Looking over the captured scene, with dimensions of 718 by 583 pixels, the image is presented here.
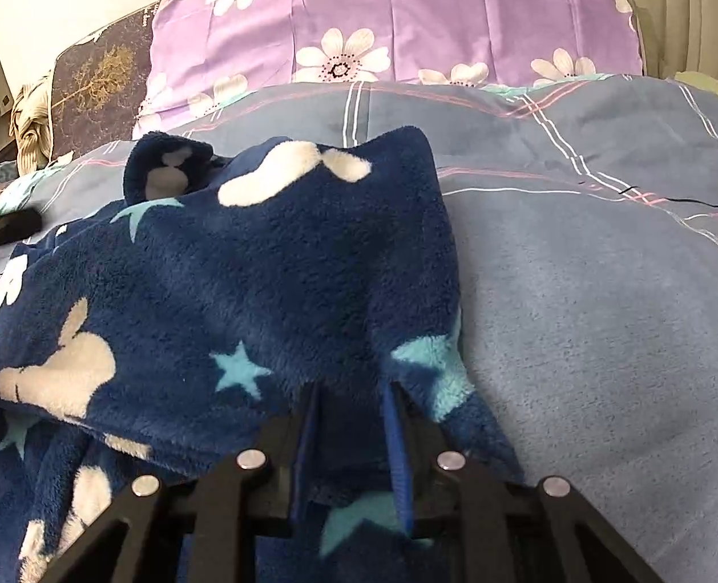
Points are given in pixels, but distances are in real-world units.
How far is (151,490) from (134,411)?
0.054m

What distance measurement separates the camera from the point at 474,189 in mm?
216

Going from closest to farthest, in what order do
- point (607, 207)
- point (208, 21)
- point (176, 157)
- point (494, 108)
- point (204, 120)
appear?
point (607, 207) → point (176, 157) → point (494, 108) → point (204, 120) → point (208, 21)

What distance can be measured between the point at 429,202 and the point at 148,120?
3.198 ft

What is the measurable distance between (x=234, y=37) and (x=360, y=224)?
3.044ft

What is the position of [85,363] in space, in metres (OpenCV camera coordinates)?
(-0.120, 0.030, 0.118)

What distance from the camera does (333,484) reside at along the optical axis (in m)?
0.092

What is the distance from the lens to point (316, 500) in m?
0.090

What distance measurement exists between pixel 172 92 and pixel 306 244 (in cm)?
97.2

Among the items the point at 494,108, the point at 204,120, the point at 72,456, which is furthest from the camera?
the point at 204,120

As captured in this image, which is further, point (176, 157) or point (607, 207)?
point (176, 157)

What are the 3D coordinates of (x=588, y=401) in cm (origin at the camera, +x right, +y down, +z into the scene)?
(8.4, 3.9, 10.3)

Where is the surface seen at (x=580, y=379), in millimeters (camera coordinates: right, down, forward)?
(83, 32, 110)

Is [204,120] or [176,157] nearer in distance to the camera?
[176,157]

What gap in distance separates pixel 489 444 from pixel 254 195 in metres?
0.140

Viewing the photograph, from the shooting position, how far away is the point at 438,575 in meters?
0.071

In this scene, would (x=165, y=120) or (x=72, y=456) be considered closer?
(x=72, y=456)

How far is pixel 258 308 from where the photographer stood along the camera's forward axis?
0.398 ft

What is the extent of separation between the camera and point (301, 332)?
0.117 metres

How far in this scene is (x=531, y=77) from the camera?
2.168 feet

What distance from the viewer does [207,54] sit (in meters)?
0.731

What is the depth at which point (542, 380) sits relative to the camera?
11.2 centimetres

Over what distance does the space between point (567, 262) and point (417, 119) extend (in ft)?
1.227
